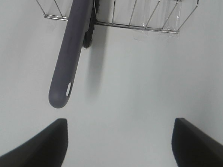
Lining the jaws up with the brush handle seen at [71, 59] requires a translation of 6.8 cm left and 0.6 cm up.
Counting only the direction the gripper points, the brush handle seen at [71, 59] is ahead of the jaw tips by 16.9 cm.
